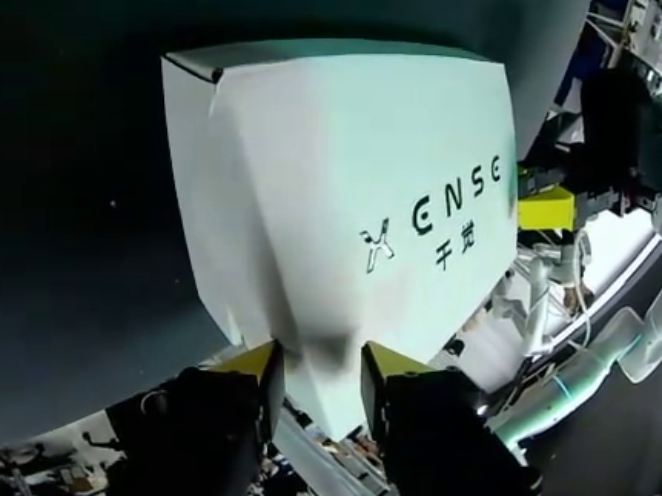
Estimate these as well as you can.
Input: dist the white box near (x=337, y=203) to point (x=154, y=112)?
Output: Approximately 7.5 centimeters
Input: Point (x=335, y=419) and the white box near (x=337, y=203): which one is nearer to the camera?
Output: The white box near (x=337, y=203)
Input: Along the viewing direction, how far away is point (x=154, y=112)?
Output: Approximately 9.7 centimeters
Input: How far is point (x=97, y=148) from me, looking through this camera?
Output: Approximately 8.9 centimeters
Input: In three-dimensional space, how far apart are point (x=92, y=280) and point (x=507, y=357)?
Output: Approximately 621.1 centimeters
Input: Is point (x=119, y=135) set back farther from the camera than point (x=92, y=280)?
Output: No
